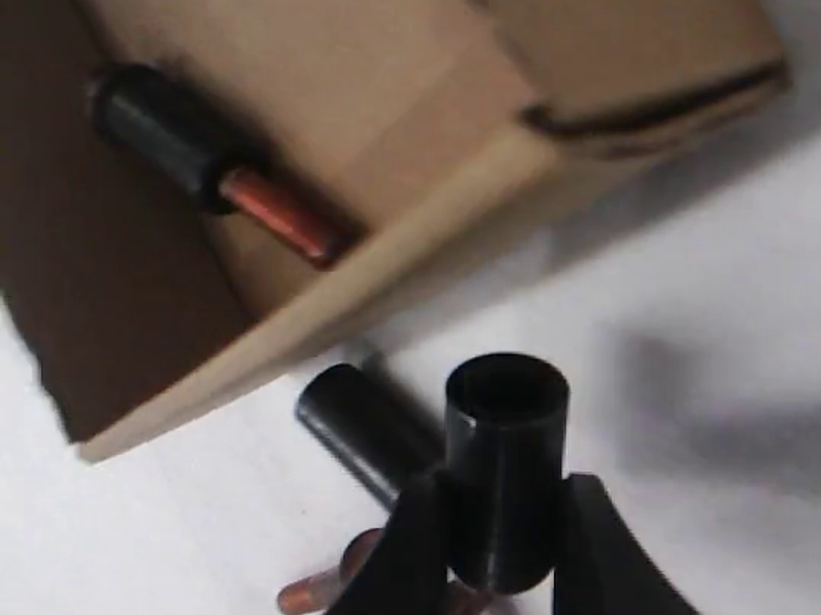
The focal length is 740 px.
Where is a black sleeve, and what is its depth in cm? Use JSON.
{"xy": [507, 426], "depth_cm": 9.9}
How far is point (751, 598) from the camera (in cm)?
13.4
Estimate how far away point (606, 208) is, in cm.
12.7
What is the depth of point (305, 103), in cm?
15.1
